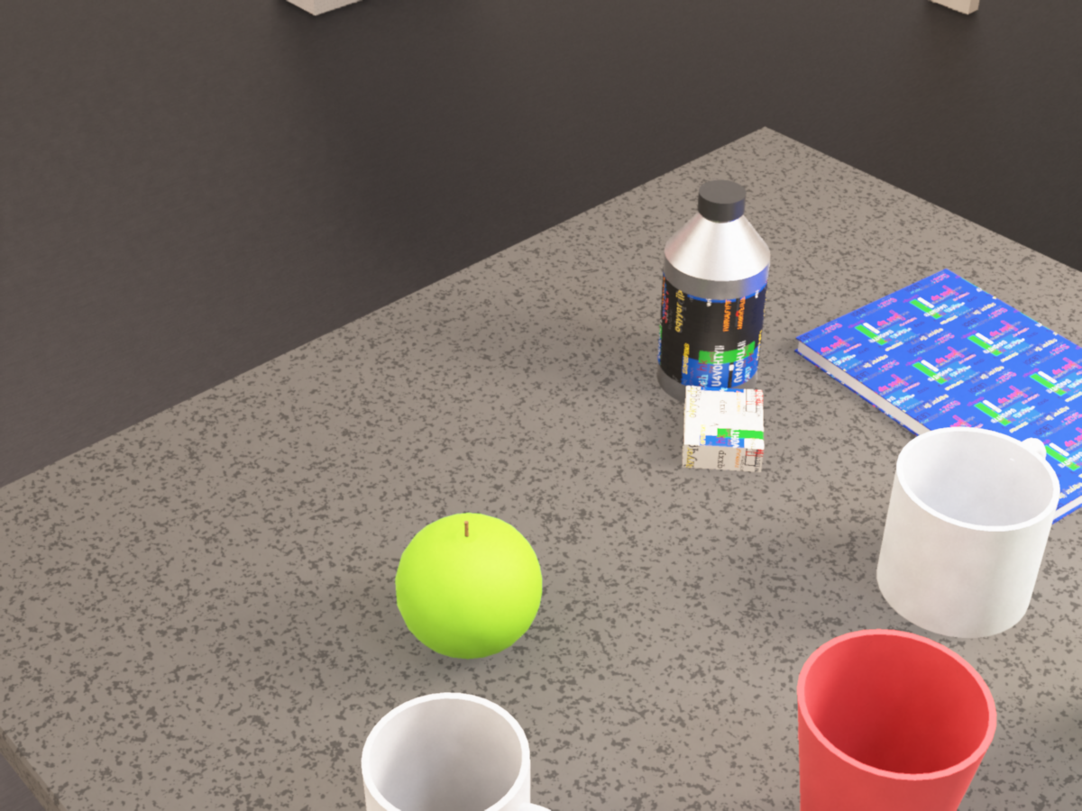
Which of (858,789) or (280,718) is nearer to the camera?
(858,789)

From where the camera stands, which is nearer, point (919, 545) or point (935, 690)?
point (935, 690)

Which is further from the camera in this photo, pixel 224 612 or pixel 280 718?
pixel 224 612

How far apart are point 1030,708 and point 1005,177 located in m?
2.306

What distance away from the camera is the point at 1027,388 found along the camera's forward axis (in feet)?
3.331

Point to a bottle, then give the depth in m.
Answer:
[712, 296], 0.964 m

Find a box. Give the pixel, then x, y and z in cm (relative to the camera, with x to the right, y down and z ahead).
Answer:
(723,429), at (11.7, 1.5, 96.7)

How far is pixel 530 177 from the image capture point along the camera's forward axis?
2.939 meters

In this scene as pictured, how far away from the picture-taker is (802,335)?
106.4 cm

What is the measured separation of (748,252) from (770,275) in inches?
7.53

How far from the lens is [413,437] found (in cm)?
99.3

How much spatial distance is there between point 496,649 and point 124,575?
23.6cm

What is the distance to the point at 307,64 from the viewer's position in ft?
10.946

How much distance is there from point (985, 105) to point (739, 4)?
2.292 ft

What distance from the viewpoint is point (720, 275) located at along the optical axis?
3.135ft

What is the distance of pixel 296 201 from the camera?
2.868 m

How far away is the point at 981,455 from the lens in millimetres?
876

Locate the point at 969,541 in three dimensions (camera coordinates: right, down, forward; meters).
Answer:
(0.229, 0.073, 0.809)

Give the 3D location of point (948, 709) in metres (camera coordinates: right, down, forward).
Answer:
(0.191, 0.142, 0.708)
